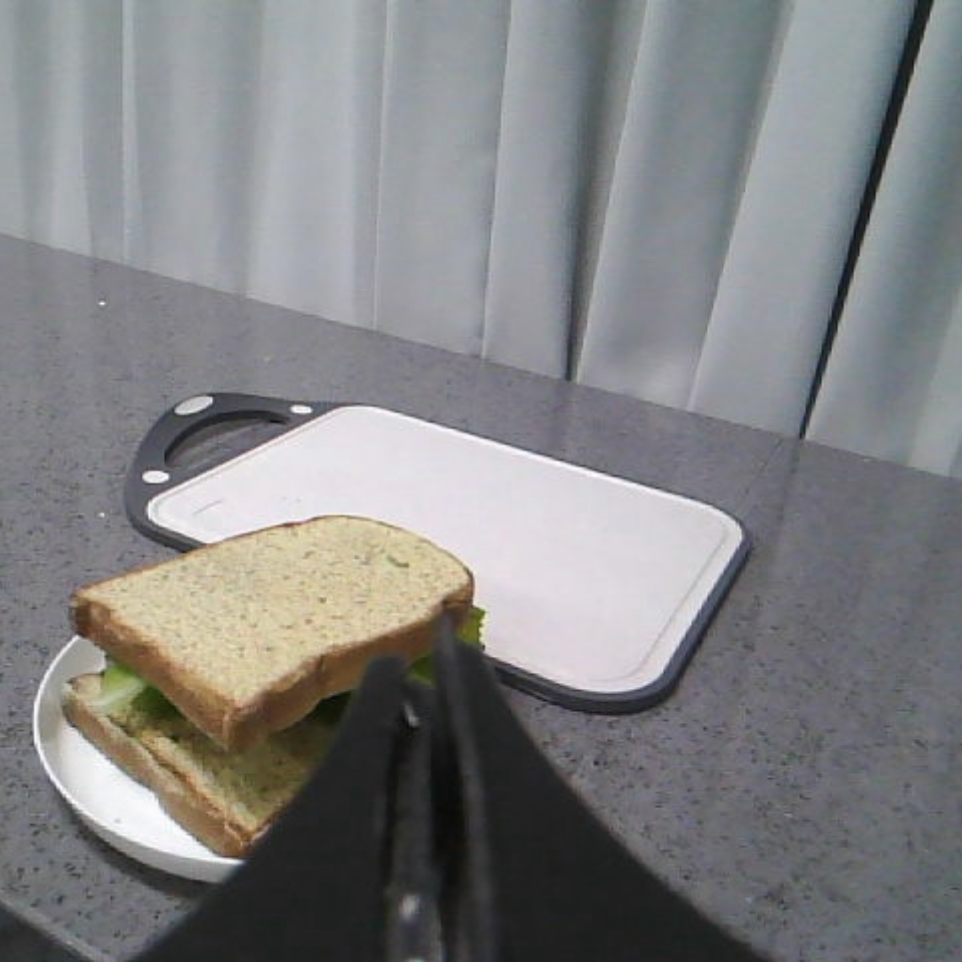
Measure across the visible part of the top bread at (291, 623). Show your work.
True span: about 13.8 cm
Endpoints: (143, 674), (463, 565)
Span in pixels = sqrt((463 - 143)^2 + (674 - 565)^2) = 338 px
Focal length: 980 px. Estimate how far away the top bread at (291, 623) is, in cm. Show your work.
Distance from the camera = focal length * true span / span in pixels = 980 * 13.8 / 338 = 40.0 cm
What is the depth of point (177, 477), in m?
0.61
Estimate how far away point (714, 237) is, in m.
0.78
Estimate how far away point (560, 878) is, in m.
0.07
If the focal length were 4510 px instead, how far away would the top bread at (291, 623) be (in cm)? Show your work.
Distance from the camera = focal length * true span / span in pixels = 4510 * 13.8 / 338 = 184.1 cm
